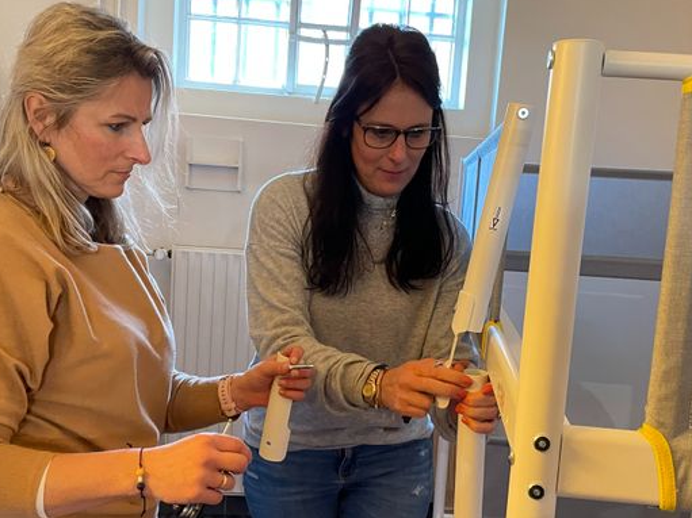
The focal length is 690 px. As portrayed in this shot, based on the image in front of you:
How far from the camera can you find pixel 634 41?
2.26 m

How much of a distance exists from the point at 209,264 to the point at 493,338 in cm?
152

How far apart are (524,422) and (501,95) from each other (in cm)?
188

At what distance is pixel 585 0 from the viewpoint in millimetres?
2232

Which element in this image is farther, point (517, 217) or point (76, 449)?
point (517, 217)

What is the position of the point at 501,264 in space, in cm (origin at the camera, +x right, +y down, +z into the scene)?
(26, 1, 114)

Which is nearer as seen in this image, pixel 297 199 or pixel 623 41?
pixel 297 199

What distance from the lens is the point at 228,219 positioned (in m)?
2.36

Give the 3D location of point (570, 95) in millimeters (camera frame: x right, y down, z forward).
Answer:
(178, -130, 548)

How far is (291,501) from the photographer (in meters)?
1.09

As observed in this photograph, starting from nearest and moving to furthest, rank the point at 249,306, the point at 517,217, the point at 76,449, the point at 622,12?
the point at 76,449 → the point at 249,306 → the point at 517,217 → the point at 622,12

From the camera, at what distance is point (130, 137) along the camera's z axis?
2.79ft

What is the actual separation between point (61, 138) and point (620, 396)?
1.75 meters

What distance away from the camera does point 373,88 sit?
1042 millimetres

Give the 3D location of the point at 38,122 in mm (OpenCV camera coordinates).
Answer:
(-362, -161, 816)

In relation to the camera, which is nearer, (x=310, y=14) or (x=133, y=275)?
(x=133, y=275)

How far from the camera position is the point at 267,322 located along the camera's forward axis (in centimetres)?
104

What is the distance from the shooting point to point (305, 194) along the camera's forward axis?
3.68 feet

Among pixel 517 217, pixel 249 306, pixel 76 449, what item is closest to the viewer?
pixel 76 449

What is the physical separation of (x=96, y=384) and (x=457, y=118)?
1961 mm

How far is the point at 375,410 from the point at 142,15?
69.5 inches

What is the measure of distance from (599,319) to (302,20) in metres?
1.44

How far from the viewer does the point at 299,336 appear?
1016mm
